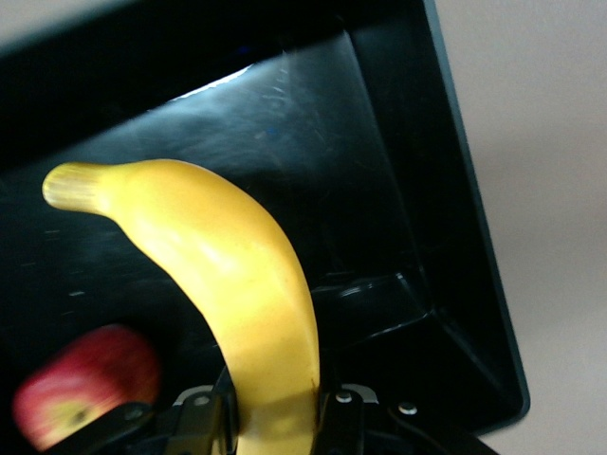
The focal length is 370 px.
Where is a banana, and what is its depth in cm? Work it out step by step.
Position in the image: (228, 275)
Edges: (125, 164), (314, 413)
Span in pixels = √((314 - 125)² + (413 - 164)²) = 313 px
Actual span ≈ 10.8 cm
Depth = focal length · actual span / span in pixels = 370 · 10.8 / 313 = 12.8 cm
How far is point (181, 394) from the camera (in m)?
0.13
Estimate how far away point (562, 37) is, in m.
0.23
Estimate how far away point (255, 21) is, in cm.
19.0
